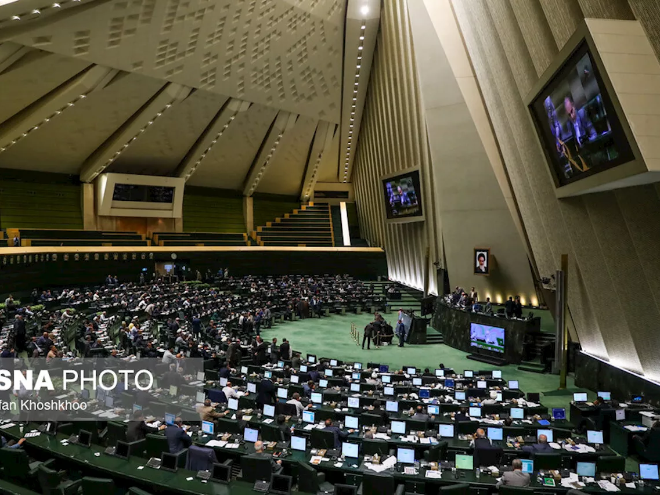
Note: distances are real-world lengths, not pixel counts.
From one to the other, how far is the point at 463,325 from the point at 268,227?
24481mm

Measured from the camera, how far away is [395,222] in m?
28.7

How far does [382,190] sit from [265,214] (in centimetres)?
1541

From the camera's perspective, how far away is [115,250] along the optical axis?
28.9 metres

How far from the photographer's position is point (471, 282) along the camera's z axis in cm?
2228

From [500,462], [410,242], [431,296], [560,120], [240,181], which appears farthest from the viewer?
[240,181]

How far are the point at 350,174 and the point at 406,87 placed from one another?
18754mm

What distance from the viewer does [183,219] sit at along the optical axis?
3778 cm

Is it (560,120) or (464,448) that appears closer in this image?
(464,448)

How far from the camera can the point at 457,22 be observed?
64.0 ft

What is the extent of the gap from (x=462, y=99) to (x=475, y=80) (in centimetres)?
87

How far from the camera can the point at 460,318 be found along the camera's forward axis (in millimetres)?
19310

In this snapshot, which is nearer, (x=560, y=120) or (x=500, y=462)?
(x=500, y=462)

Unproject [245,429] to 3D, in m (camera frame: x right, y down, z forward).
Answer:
(-1.31, 2.83, 8.24)

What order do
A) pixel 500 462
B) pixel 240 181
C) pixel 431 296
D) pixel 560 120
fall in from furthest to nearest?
pixel 240 181 → pixel 431 296 → pixel 560 120 → pixel 500 462

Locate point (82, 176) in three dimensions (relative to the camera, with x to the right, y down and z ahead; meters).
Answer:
(-14.68, -4.23, 31.16)

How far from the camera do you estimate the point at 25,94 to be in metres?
22.9

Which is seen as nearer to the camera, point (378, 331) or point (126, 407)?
point (126, 407)

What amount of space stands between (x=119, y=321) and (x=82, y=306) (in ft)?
11.5

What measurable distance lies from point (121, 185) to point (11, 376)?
23280mm

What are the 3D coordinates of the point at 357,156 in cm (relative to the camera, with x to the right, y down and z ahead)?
(206, -672, 3960)

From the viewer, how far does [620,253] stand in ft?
35.8

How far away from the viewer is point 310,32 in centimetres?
2787
